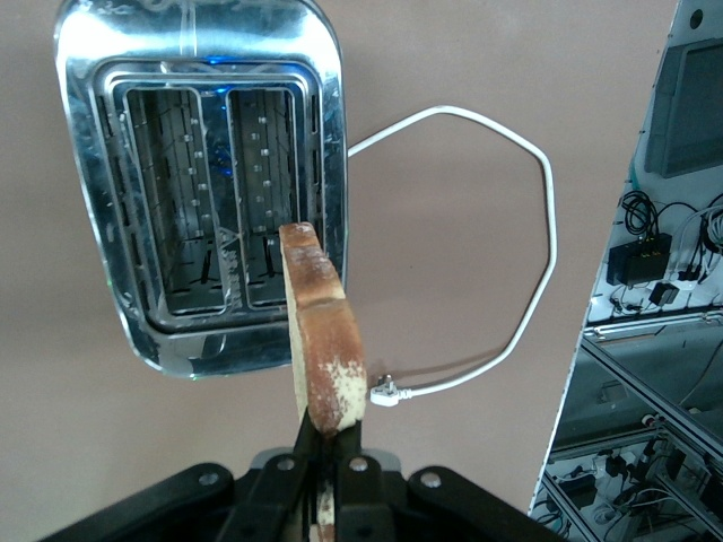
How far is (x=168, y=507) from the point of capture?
0.098 m

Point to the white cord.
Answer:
(551, 226)

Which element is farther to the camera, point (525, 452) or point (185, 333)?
point (525, 452)

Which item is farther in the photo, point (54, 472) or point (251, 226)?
point (54, 472)

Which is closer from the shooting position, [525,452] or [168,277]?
[168,277]

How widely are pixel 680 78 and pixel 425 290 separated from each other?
1200mm

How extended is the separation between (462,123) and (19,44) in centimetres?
40.0

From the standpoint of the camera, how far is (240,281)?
11.29 inches

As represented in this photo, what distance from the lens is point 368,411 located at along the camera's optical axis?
600 mm

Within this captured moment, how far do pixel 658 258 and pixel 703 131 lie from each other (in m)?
0.411

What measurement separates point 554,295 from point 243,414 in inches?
17.38

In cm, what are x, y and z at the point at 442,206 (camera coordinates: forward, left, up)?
(50.1, -8.9, 7.7)

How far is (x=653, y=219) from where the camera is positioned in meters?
1.447

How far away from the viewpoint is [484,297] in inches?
22.41

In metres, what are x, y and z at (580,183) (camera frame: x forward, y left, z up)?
(0.536, -0.266, 0.110)

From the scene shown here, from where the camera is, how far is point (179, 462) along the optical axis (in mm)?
552

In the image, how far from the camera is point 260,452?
58.0 cm

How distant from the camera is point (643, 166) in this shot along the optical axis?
1.353 metres

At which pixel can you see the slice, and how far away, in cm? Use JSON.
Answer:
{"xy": [322, 339], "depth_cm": 13.6}
